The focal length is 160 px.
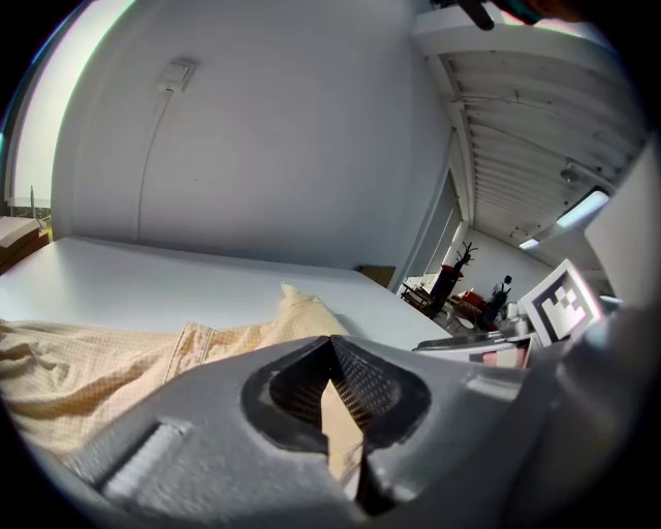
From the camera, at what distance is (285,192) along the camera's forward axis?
1.740 ft

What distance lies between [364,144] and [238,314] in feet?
2.69

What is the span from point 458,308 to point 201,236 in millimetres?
5583

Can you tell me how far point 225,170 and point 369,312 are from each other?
59.7 cm

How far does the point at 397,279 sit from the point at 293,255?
52.73 inches

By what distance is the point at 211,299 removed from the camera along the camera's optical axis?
0.25 meters

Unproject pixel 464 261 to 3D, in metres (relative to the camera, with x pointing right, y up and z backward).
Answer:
(2.491, -0.024, -2.366)

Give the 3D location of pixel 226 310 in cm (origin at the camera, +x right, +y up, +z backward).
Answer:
(-18.8, -9.1, -24.6)

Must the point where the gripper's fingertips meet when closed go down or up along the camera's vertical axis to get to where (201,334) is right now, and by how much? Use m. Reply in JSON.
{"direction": "down", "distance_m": 0.053}

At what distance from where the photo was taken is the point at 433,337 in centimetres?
37.2

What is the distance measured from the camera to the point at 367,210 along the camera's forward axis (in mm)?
835

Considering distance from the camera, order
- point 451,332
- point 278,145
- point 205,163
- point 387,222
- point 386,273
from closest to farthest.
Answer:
point 205,163, point 278,145, point 387,222, point 386,273, point 451,332

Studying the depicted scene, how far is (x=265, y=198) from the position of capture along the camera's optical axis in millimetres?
497

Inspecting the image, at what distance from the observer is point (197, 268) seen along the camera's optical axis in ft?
1.05

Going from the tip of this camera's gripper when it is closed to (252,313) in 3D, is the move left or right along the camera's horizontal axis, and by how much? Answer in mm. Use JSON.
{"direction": "left", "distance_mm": 153}

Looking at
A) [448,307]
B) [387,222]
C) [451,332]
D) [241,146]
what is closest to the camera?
[241,146]

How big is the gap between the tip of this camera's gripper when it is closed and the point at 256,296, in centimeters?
27.1

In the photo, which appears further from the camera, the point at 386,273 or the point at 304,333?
the point at 386,273

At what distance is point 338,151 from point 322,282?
0.54 m

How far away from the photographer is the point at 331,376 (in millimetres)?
96

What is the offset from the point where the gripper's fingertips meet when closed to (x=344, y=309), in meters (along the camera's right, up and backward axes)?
(0.030, -0.073, -0.281)

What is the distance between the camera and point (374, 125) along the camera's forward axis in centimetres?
60.8

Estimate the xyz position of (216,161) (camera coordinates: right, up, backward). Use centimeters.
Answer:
(-33.8, 29.5, -35.6)

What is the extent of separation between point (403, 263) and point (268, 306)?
1531 millimetres

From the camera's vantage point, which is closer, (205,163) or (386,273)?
(205,163)

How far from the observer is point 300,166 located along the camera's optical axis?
520 mm

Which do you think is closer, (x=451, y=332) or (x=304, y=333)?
(x=304, y=333)
